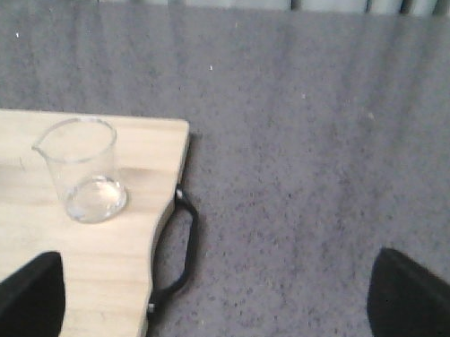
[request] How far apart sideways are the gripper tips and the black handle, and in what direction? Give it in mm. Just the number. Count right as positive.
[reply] -38
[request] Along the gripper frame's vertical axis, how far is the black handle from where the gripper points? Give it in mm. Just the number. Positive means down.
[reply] 100
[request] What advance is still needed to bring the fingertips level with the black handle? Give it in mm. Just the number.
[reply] 124
